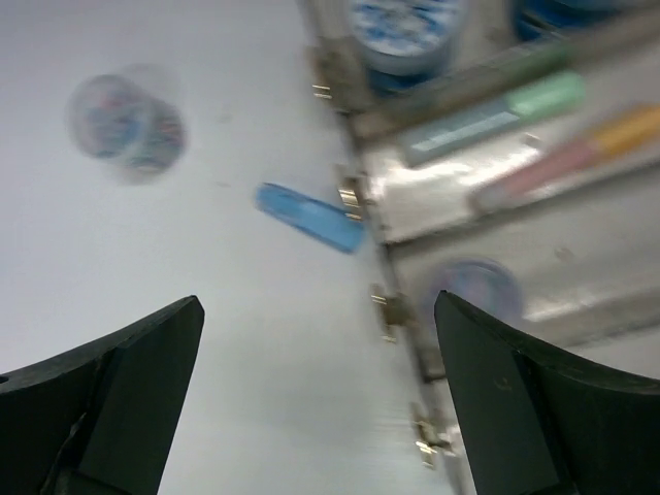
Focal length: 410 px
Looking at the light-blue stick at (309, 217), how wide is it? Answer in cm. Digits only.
2.6
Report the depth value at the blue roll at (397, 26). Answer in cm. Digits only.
21.4
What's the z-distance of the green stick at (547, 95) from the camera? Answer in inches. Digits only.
9.7
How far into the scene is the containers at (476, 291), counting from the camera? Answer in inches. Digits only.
9.0
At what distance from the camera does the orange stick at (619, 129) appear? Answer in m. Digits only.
0.240
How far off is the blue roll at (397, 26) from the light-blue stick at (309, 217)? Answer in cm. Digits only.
13.0
